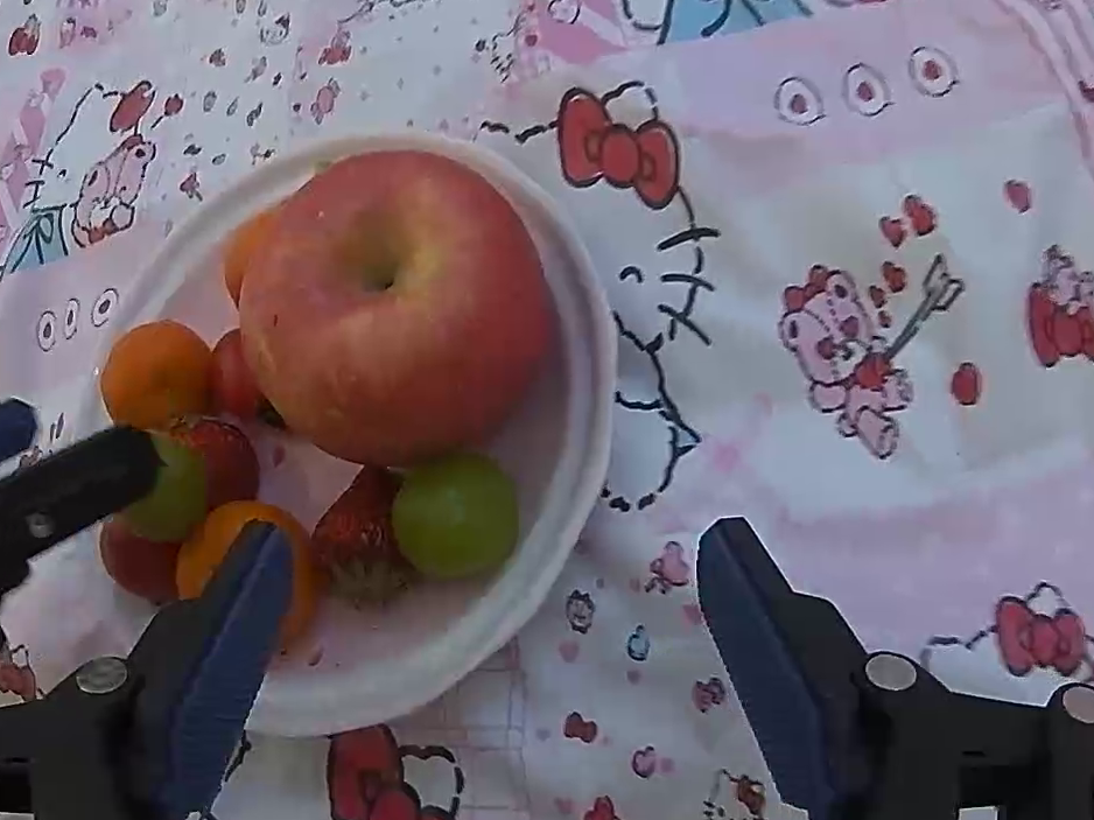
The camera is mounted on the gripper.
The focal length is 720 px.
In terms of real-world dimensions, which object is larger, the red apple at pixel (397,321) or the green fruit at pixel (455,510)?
The red apple
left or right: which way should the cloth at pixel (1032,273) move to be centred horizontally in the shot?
Left
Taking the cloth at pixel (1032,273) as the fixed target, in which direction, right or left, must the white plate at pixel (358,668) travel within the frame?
Right
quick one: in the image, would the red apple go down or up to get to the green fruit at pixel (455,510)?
Down
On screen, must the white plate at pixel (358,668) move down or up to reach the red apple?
Up
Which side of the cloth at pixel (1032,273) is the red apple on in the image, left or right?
Left
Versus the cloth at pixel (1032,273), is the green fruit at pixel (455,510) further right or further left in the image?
Left
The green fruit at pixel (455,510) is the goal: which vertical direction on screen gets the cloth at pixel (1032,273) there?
Down
